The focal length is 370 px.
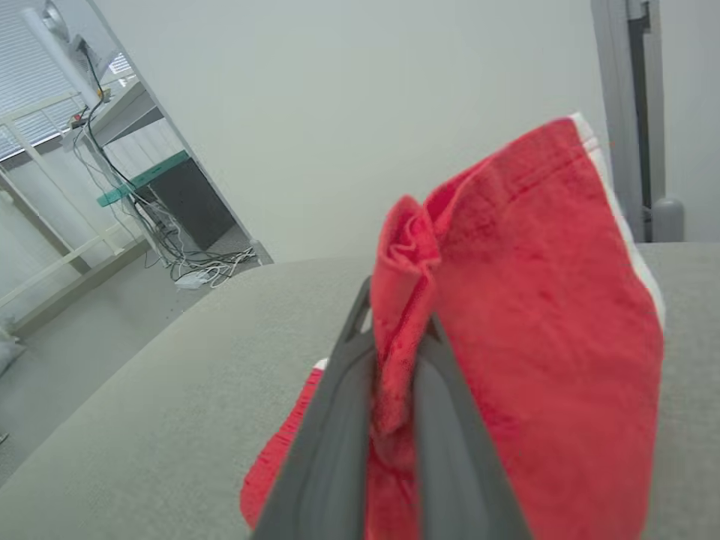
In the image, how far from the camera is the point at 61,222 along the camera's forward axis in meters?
2.634

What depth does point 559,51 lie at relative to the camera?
0.434 meters

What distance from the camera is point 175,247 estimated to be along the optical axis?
2.225 meters

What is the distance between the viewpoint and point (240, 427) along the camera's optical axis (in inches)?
11.92

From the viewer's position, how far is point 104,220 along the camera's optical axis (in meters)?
2.817

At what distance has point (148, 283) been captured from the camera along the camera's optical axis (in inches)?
86.12

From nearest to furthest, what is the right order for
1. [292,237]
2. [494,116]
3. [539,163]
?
[539,163], [494,116], [292,237]

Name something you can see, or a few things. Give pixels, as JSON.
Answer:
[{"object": "red cloth", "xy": [519, 316]}]

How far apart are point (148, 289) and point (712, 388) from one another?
2320 mm

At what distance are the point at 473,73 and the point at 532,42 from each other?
8.8 cm

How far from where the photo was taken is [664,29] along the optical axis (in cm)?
37.0

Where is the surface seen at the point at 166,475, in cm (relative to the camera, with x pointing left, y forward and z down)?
(15.3, 30.1, 16.3)

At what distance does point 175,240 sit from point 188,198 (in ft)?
0.881

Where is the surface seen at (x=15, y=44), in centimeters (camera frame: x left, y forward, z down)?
(208.6, 226.5, -136.3)

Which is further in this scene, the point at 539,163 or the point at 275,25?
the point at 275,25

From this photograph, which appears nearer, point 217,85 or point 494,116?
point 494,116

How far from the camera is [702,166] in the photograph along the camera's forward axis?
0.428 metres

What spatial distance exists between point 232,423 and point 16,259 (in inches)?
117.09
